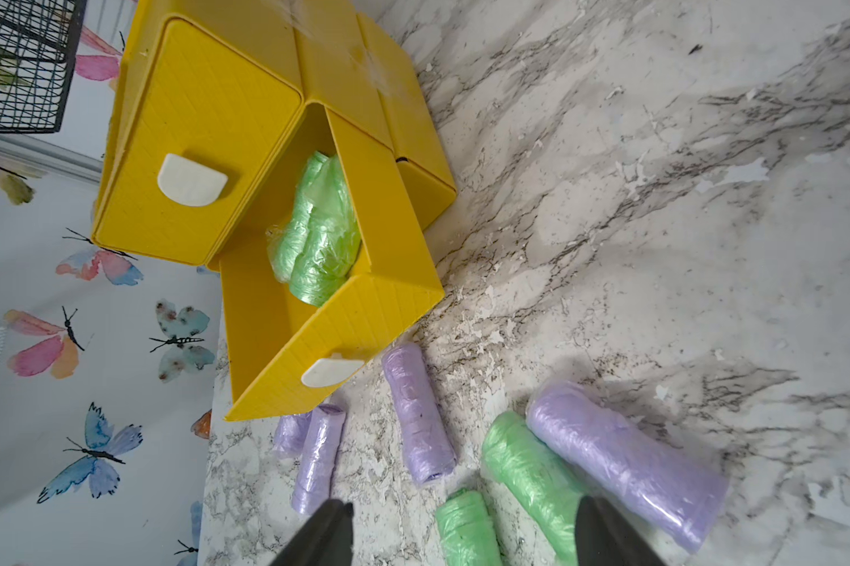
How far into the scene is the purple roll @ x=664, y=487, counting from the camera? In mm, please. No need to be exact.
183 millimetres
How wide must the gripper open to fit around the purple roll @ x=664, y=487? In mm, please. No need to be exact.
33 millimetres
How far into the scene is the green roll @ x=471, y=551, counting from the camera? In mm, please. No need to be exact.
253 millimetres
